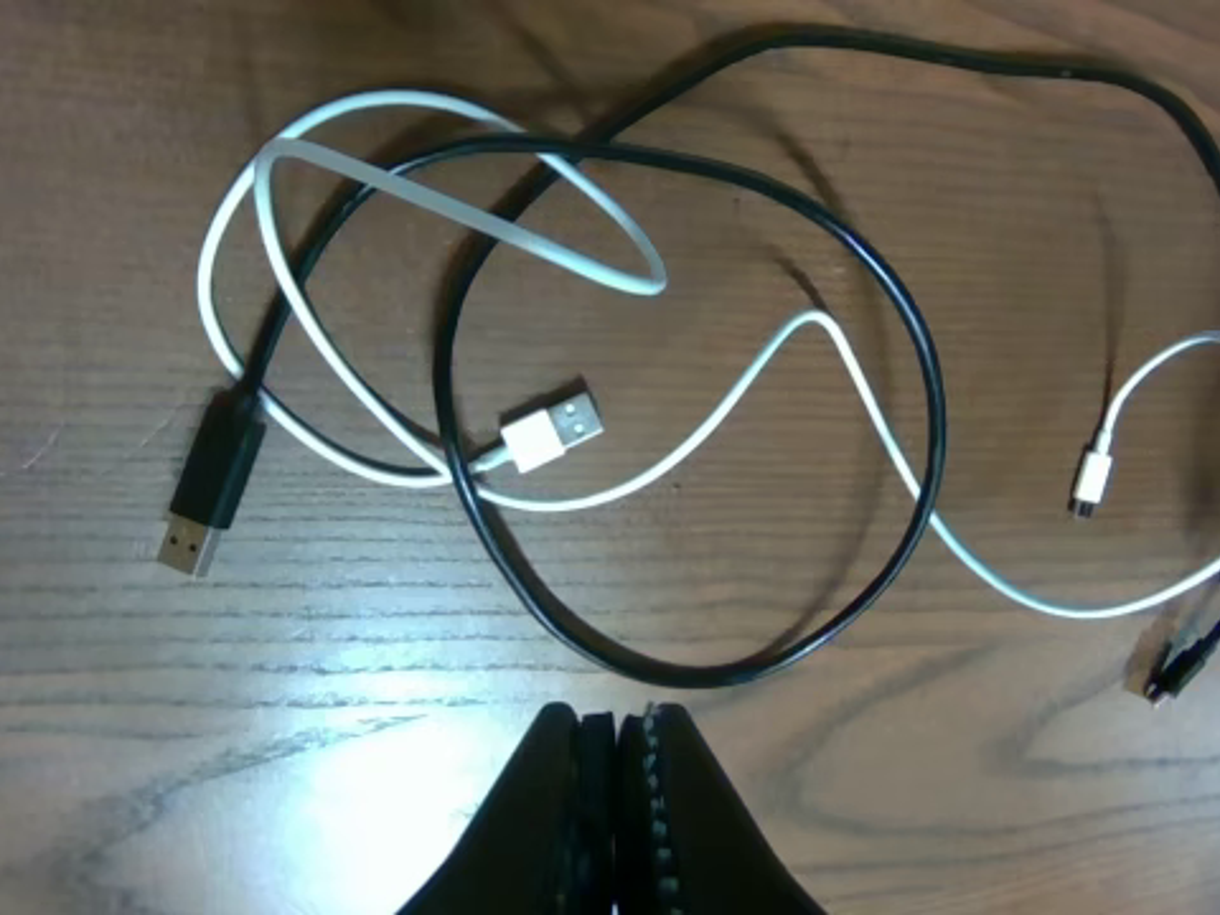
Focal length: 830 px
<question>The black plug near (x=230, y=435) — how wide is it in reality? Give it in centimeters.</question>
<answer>1.5 centimeters</answer>
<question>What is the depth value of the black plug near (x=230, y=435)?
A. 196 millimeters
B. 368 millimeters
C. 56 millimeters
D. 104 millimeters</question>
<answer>A</answer>
